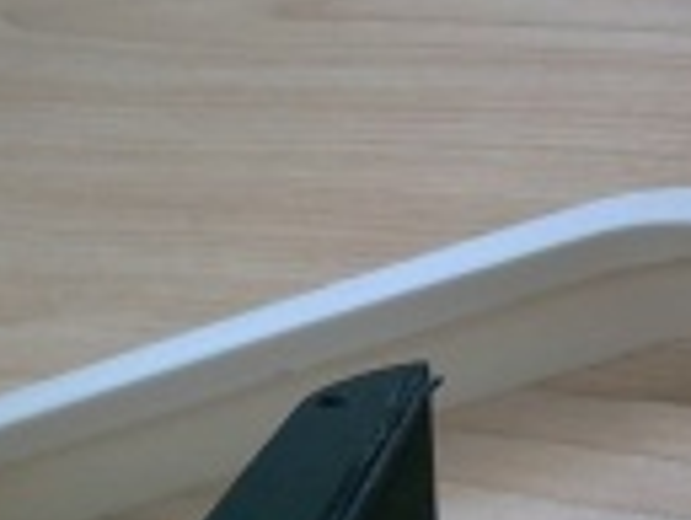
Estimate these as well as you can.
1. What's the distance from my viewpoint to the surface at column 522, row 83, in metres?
0.234 metres
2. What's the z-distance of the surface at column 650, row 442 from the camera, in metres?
0.168 metres
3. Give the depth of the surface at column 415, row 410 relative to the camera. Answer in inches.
3.7 inches
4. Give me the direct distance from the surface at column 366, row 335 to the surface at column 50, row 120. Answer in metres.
0.153 metres
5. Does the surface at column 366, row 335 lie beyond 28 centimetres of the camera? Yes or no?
no
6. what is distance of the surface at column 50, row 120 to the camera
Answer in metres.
0.300 metres
